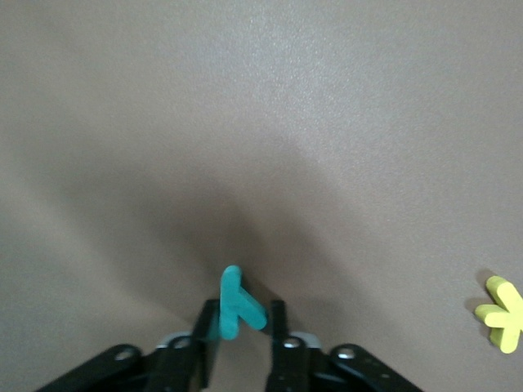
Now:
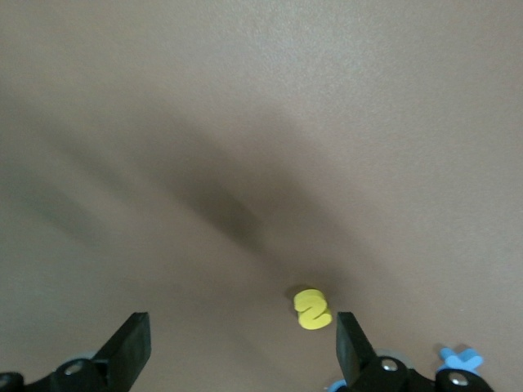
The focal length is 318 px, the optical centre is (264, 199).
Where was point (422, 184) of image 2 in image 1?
[455, 278]
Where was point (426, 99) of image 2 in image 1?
[462, 183]
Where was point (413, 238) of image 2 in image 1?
[444, 340]
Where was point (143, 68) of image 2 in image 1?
[142, 130]
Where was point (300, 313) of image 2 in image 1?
out of view
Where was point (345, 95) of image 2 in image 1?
[370, 174]
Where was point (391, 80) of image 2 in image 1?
[424, 161]
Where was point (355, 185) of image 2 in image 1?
[377, 275]
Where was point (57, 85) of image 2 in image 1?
[41, 143]
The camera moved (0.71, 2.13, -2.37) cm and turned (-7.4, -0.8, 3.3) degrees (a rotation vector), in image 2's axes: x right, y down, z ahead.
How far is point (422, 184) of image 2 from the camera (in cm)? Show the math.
Same point in image 1: (455, 278)
Lens distortion: small
Without the rotation = (455, 278) rotated by (7.4, 0.8, -3.3) degrees = (460, 225)
Shift in y = 225 - 184 = 41 px
Pixels from centre = 225 - 199 = 26 px
Depth = (focal length · move down - pixels from centre · move ahead) / shift = (318 · 2.13 - 26 · (-2.37)) / 41 = (677.34 - (-61.62)) / 41 = 738.96 / 41 = 18.0 cm
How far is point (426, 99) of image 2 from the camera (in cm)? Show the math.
Same point in image 1: (462, 183)
Lens distortion: small
Without the rotation = (462, 183) rotated by (7.4, 0.8, -3.3) degrees = (469, 129)
Shift in x = 469 - 426 = 43 px
Pixels from centre = 469 - 264 = 205 px
Depth = (focal length · move right - pixels from centre · move ahead) / shift = (318 · 0.71 - 205 · (-2.37)) / 43 = (225.78 - (-485.85)) / 43 = 711.63 / 43 = 16.5 cm
